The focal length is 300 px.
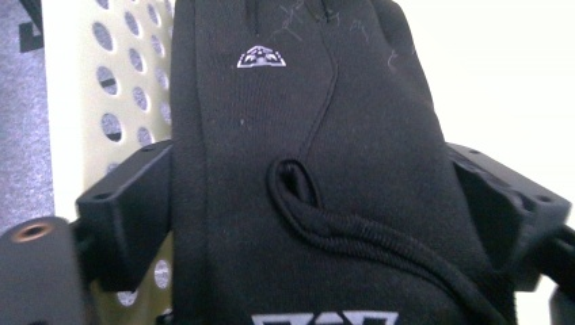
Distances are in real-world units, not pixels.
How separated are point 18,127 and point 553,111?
0.95 metres

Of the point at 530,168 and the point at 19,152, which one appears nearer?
the point at 530,168

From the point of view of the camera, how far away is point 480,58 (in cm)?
14.3

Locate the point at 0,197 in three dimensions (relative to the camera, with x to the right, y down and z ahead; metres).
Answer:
(-0.664, 0.079, 0.677)

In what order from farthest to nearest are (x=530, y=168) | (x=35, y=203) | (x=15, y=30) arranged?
(x=15, y=30)
(x=35, y=203)
(x=530, y=168)

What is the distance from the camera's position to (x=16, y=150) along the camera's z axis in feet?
2.26

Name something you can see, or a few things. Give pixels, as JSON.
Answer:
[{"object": "black glove", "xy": [305, 136]}]

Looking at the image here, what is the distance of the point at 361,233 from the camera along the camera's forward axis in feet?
0.22

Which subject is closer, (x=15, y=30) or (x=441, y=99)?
(x=441, y=99)

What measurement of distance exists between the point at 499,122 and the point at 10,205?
921 mm

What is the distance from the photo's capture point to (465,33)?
0.14 m

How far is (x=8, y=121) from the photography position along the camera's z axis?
702mm

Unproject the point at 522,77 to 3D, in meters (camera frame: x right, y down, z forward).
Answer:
(0.113, -0.041, 0.140)

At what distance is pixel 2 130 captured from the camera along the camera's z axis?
0.70 m

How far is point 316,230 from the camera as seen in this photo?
0.223 ft

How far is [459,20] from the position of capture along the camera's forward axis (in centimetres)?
14.6

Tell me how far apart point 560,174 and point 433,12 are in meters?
0.10

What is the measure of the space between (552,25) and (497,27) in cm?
2.5
